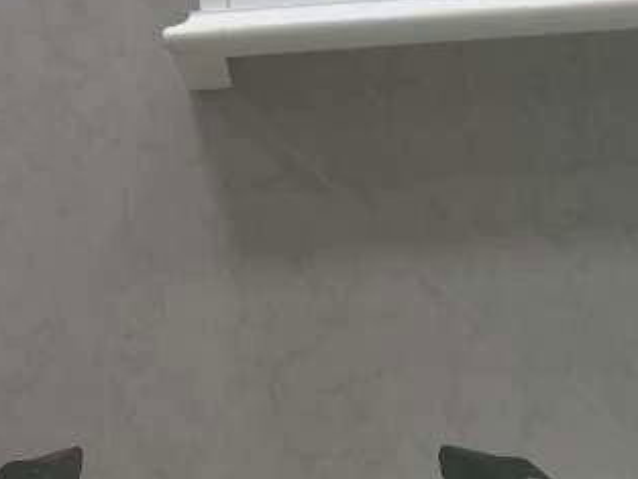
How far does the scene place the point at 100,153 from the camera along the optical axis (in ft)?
1.86

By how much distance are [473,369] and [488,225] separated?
4.06 inches

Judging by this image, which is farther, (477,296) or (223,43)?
(477,296)

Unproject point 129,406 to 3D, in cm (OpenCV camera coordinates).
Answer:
(-13.8, 12.2, 56.8)

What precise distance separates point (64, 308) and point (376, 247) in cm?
22.8

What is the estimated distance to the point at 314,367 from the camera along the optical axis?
0.58m

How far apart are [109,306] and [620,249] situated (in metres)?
0.36

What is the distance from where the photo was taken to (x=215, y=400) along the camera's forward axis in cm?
57.3

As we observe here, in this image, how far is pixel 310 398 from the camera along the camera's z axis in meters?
0.58

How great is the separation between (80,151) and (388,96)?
0.729 ft

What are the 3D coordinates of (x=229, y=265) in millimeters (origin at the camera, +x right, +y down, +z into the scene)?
(-65, 19, 573)

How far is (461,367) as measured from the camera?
1.915 ft

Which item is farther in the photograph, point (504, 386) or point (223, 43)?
point (504, 386)

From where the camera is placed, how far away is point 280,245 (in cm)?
57.6

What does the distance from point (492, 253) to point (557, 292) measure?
5.3 cm

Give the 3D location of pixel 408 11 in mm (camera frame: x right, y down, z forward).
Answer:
(48, -127, 463)

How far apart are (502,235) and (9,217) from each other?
35.2cm

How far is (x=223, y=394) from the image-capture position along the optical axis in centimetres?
57.3

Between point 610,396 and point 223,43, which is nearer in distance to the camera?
point 223,43

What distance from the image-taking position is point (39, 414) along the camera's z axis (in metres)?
0.56

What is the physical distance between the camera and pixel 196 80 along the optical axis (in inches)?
21.63
